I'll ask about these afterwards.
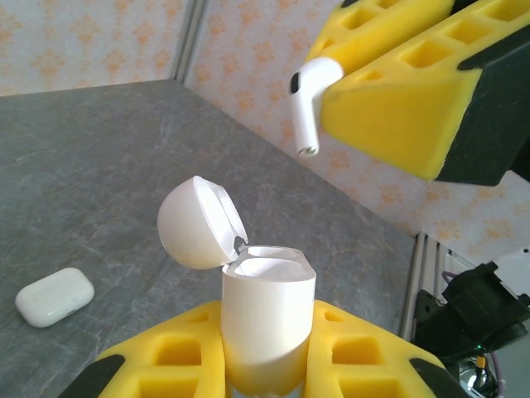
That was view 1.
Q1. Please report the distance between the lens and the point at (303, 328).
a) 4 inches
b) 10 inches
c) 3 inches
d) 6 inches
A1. c) 3 inches

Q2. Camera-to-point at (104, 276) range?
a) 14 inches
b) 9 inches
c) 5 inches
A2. a) 14 inches

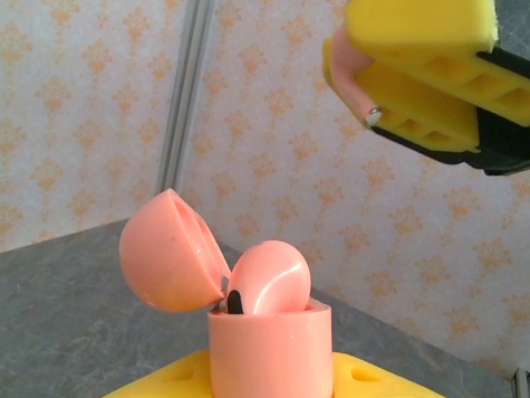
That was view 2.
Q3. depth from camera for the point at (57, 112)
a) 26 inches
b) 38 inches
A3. a) 26 inches

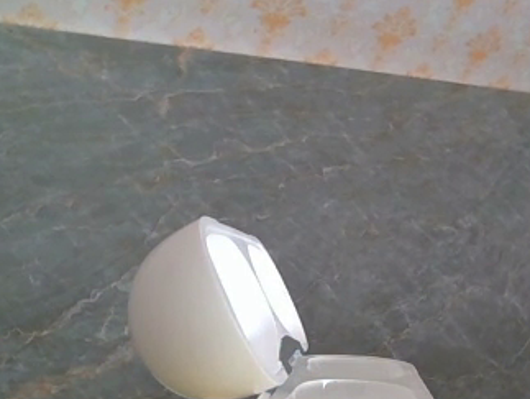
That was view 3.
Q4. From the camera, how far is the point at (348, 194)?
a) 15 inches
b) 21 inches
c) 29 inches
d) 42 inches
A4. b) 21 inches

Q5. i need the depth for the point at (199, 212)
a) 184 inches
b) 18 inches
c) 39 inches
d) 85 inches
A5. b) 18 inches

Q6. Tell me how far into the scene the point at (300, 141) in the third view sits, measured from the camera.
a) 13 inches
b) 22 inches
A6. b) 22 inches

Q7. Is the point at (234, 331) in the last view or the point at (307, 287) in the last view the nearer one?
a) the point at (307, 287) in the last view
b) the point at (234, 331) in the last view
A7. b) the point at (234, 331) in the last view

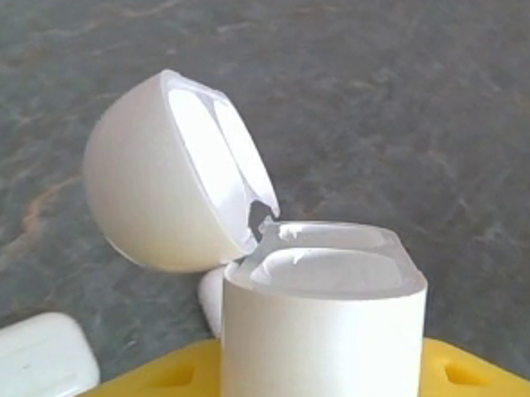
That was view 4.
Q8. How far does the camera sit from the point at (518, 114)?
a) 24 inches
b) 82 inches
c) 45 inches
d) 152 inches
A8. a) 24 inches

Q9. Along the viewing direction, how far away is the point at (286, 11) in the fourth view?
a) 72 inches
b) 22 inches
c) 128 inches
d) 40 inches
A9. b) 22 inches

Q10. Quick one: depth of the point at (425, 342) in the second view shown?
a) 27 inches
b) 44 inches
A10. a) 27 inches

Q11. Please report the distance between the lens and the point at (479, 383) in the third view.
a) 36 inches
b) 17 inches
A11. b) 17 inches

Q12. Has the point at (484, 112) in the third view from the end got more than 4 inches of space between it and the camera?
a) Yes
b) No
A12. a) Yes

